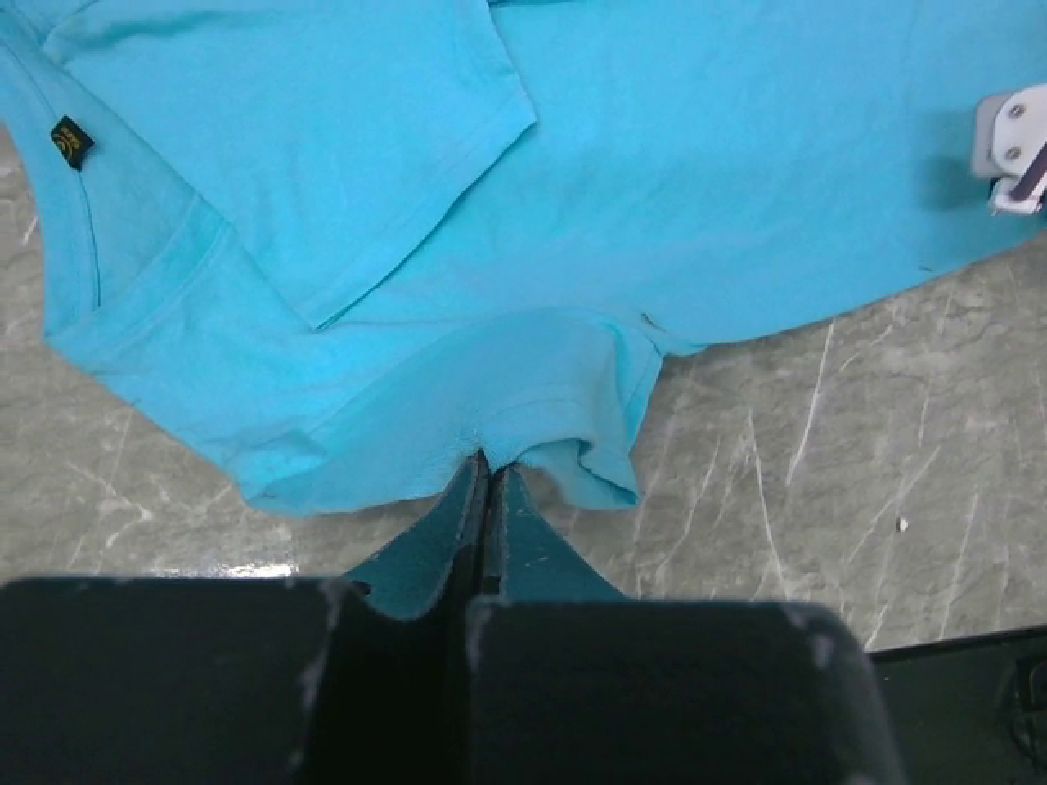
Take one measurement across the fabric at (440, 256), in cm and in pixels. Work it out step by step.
Actual size ≈ 53.0 cm
Endpoints: (44, 256), (985, 256)
Apparent size = 985 - 44 = 941 px
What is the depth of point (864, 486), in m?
0.381
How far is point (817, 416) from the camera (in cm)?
37.6
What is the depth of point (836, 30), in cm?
38.6
